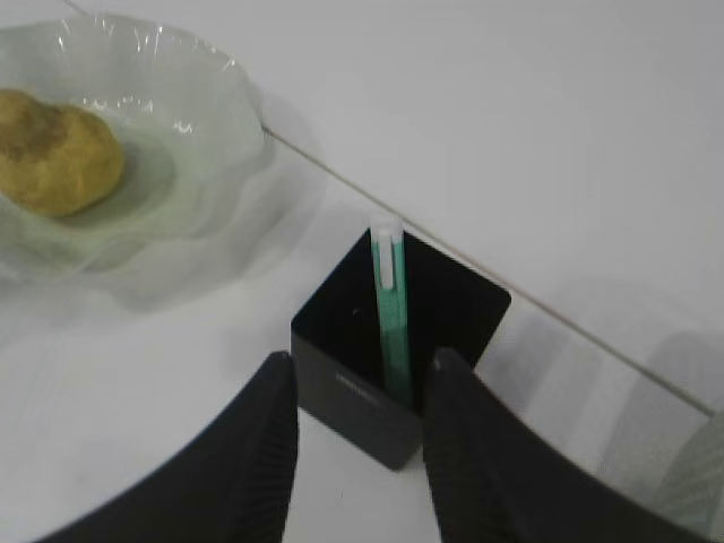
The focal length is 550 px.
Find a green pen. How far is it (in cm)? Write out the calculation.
Location: (388, 234)
Edge pixels: (378, 312), (406, 310)
Apparent span = sqrt((406 - 378)**2 + (312 - 310)**2) = 28 px
Real span ~ 1.3 cm
Depth = focal length * real span / apparent span = 550 * 1.3 / 28 = 25.5 cm
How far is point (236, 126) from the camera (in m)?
0.370
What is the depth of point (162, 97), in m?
0.414
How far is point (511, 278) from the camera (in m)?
0.374
